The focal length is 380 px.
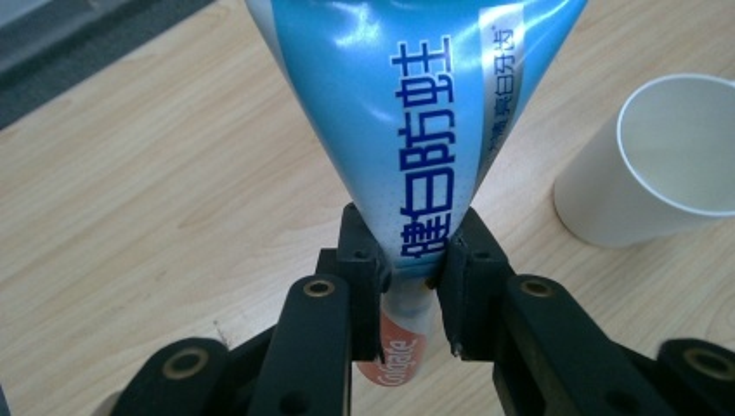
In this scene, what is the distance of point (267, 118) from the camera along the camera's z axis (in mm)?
317

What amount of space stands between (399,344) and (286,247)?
186 mm

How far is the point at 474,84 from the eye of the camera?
0.067 metres

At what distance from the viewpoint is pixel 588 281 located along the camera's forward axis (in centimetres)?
25.7

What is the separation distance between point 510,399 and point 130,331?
11.39 inches

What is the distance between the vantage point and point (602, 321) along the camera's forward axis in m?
0.248

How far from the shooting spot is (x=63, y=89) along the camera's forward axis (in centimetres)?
107.0

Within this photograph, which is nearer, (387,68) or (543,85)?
(387,68)

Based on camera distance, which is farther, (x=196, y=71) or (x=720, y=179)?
(x=196, y=71)

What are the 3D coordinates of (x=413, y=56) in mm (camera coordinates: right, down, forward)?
(8, -26, 65)

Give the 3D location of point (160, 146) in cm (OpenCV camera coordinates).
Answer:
(-17.7, -5.3, 31.9)

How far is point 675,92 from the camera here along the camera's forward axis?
0.655 feet

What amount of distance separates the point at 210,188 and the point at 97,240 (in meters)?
0.098

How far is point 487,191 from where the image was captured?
0.282 meters

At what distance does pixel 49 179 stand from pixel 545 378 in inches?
15.74

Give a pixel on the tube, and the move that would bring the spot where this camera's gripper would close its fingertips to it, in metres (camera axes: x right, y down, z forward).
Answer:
(416, 111), offset (-0.001, -0.025, -0.046)

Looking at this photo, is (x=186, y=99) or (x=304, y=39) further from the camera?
(x=186, y=99)

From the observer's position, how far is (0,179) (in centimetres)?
32.2

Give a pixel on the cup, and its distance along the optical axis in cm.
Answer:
(659,163), 24.7 cm
